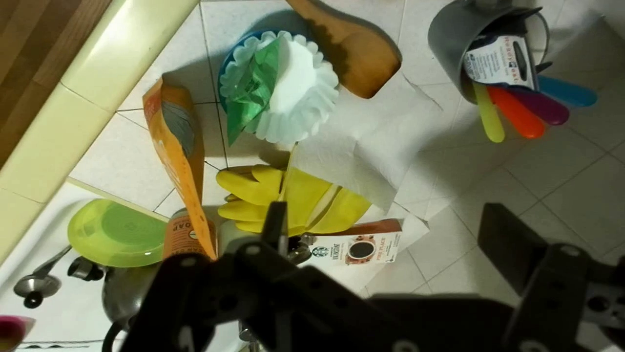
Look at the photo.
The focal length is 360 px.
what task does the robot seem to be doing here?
unclear, maybe picking up items on a kitchen counter
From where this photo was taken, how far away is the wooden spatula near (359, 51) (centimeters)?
Roughly 40.6 cm.
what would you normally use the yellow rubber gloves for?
protecting hands while cleaning or washing dishes
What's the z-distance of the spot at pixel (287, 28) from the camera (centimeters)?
Roughly 37.9 cm.
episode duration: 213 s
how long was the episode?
213 s
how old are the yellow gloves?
Can't tell the gloves' age from a photo.
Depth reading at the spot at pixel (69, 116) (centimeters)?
Roughly 37.7 cm.
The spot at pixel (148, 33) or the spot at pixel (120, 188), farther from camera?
The spot at pixel (120, 188).
